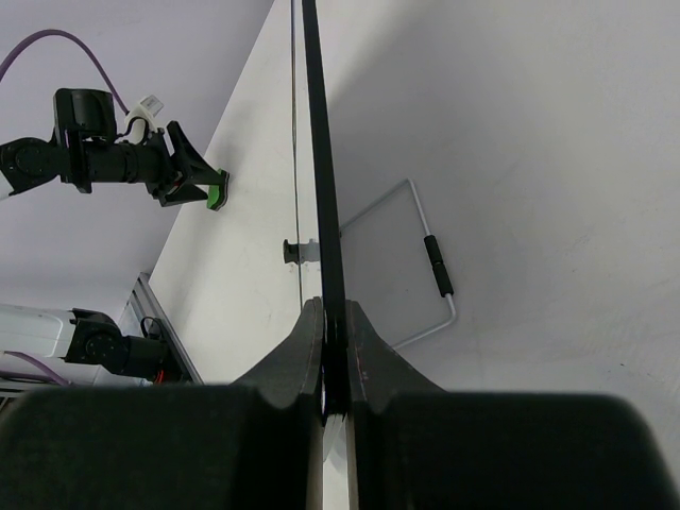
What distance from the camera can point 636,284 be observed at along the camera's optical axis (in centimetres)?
23.5

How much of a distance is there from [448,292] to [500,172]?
102mm

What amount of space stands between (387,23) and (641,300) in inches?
16.81

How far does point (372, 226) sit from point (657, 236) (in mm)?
234

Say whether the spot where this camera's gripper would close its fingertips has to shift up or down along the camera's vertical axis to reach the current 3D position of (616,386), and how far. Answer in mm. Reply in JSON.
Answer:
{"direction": "down", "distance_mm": 52}

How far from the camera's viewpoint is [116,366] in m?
0.599

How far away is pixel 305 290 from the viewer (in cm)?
46.3

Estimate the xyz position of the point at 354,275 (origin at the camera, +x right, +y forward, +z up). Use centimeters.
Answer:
(1.3, 41.3, -1.5)

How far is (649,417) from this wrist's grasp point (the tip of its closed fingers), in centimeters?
18.7

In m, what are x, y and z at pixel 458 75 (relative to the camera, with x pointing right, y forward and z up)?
(0.110, 0.387, 0.174)

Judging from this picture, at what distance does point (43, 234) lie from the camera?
0.791m

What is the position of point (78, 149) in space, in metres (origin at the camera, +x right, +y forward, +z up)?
(-0.336, 0.524, 0.142)

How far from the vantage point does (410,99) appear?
1.403 ft

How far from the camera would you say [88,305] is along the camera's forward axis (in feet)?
2.876

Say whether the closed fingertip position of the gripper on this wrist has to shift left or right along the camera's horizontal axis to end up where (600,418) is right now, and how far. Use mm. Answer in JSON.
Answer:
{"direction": "right", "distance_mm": 22}

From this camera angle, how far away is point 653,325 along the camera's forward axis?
22.4cm

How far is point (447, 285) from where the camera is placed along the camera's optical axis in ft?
1.072

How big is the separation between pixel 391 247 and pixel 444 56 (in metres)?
0.199

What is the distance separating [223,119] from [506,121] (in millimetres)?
642

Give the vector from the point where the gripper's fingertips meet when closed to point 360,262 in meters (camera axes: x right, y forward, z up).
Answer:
(0.021, 0.262, 0.016)

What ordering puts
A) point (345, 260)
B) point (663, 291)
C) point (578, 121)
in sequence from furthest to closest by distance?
1. point (345, 260)
2. point (578, 121)
3. point (663, 291)

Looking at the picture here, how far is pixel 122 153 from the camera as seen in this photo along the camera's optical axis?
56.8cm

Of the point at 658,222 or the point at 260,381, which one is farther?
the point at 658,222

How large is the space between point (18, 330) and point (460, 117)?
587 millimetres

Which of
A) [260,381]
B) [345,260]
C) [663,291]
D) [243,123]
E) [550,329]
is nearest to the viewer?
[260,381]

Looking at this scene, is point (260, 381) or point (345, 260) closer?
point (260, 381)
